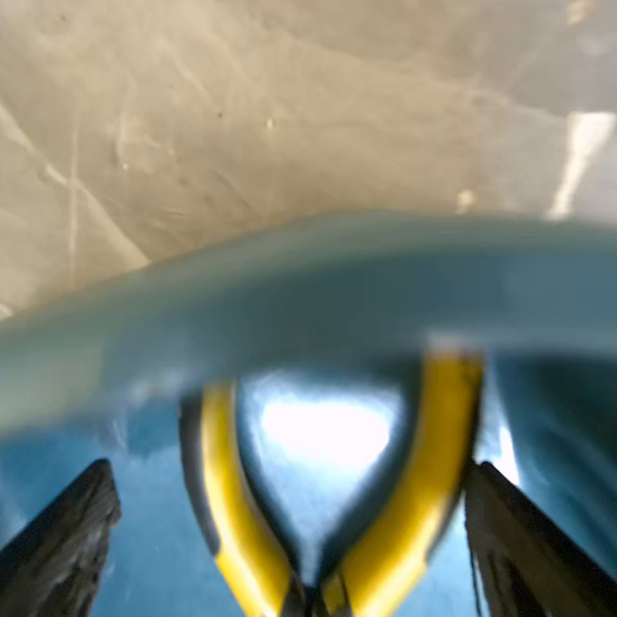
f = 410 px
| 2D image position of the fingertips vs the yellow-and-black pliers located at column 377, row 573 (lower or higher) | higher |
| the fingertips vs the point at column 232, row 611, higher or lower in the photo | higher |
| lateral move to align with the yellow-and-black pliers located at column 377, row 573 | right 19 mm |
